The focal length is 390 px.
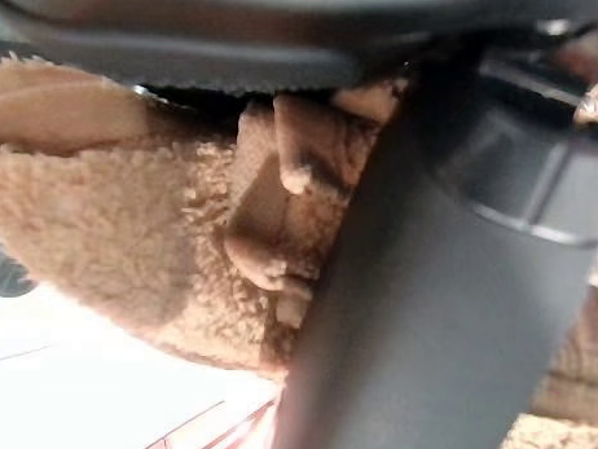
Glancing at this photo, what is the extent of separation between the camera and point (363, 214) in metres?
0.068

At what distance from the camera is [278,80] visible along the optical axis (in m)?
0.063

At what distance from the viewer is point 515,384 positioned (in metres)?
0.063

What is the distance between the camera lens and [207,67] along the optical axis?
2.41 inches

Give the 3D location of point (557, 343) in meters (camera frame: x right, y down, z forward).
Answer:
(0.040, 0.019, 0.061)

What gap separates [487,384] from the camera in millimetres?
64

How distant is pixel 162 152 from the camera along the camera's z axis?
0.266ft

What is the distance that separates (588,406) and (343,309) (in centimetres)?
5.5

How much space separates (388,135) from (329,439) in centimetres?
5.7

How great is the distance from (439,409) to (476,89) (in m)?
0.052

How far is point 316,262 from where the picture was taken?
0.266 feet

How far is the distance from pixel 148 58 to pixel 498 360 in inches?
2.81

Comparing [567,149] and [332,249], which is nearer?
[567,149]

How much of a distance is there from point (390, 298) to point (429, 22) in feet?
0.137

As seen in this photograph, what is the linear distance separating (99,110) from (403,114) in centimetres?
5.8

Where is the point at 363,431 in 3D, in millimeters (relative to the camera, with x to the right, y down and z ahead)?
(11, 37, 71)

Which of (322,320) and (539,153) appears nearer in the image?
(539,153)

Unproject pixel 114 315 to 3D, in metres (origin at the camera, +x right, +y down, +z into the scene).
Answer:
(-0.038, 0.018, 0.081)

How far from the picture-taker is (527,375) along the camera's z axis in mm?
62

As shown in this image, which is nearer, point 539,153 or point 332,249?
point 539,153

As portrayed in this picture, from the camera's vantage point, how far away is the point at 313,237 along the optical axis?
0.263 ft
